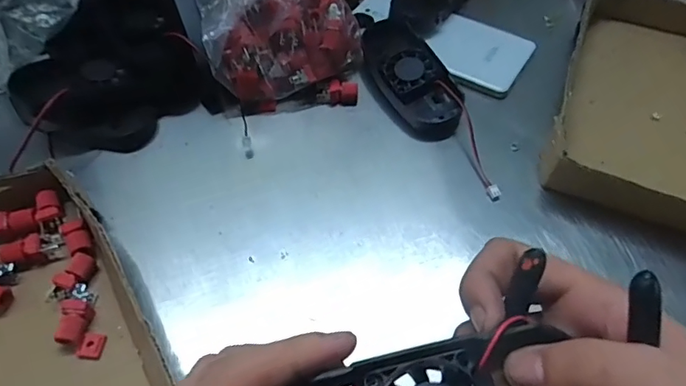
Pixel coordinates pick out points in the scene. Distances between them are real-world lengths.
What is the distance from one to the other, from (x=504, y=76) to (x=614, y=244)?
0.161 meters

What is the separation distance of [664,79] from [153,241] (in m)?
0.417

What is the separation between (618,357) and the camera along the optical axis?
6.29 inches

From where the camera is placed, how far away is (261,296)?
0.307 metres

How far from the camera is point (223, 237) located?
0.334 m

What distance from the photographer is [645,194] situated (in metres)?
0.312

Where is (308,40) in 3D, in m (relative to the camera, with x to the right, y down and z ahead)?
(-0.026, -0.117, 0.388)

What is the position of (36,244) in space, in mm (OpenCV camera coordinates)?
(-191, 32, 315)

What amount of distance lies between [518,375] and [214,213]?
0.233 m

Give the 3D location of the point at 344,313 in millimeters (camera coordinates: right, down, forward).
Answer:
(1, 72, 302)

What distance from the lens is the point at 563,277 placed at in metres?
0.198

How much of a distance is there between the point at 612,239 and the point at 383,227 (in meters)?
0.149

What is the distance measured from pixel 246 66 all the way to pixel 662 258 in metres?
0.314

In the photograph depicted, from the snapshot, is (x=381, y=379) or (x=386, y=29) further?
(x=386, y=29)

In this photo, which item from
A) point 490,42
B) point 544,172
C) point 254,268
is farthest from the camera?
point 490,42

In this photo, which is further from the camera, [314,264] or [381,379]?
[314,264]

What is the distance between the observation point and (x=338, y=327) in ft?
0.977

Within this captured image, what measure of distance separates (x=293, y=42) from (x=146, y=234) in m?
0.175

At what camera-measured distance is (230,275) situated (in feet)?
1.033

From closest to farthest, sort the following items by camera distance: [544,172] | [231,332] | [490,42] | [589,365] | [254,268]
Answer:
[589,365] → [231,332] → [254,268] → [544,172] → [490,42]

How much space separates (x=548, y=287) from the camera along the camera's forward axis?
200 mm

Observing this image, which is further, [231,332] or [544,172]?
[544,172]

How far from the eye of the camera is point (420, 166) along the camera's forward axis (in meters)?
0.368
